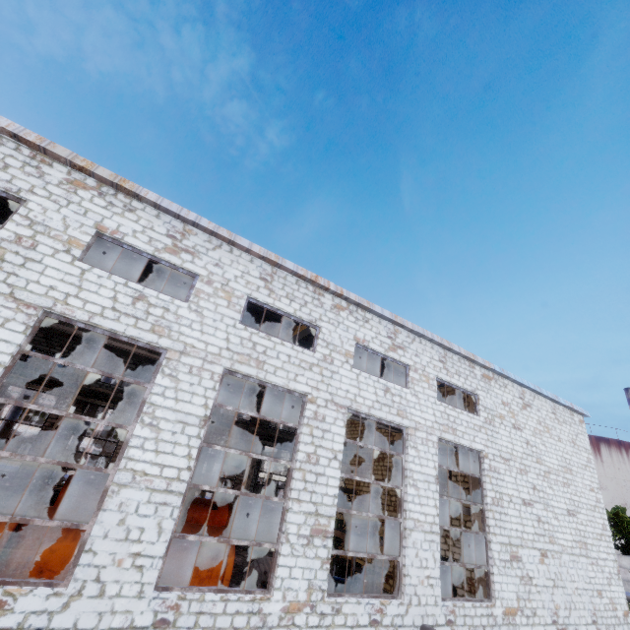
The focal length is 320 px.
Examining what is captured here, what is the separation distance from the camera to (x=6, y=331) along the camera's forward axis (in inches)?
276

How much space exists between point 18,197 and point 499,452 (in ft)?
64.0

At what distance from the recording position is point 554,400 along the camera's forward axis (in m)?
18.2

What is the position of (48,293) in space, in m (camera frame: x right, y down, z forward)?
(-6.46, -0.51, 7.64)

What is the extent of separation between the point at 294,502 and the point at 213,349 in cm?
494

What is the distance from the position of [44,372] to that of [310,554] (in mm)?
22244

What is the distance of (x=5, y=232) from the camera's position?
25.0ft

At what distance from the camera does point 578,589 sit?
14.0m

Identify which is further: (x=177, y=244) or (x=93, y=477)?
(x=93, y=477)

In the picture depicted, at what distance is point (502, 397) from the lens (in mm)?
15977

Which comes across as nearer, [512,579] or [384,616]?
[384,616]

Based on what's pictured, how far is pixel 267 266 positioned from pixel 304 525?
8.14m

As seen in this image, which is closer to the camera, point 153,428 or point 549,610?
point 153,428

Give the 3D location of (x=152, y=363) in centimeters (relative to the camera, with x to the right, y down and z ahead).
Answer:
(-1274, 381, 2462)

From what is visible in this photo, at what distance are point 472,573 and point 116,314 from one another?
16.7m

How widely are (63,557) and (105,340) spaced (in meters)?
5.74

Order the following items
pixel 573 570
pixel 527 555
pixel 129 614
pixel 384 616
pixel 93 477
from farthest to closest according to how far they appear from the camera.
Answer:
1. pixel 93 477
2. pixel 573 570
3. pixel 527 555
4. pixel 384 616
5. pixel 129 614

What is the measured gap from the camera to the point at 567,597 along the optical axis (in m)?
13.4

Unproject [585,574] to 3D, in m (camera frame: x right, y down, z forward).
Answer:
(12.49, 11.98, 14.55)

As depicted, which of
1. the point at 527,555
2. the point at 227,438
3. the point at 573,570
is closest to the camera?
the point at 527,555

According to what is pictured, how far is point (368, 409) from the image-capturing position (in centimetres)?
1138

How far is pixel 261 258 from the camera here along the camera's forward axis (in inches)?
437

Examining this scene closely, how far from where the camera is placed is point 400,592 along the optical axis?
9805 mm
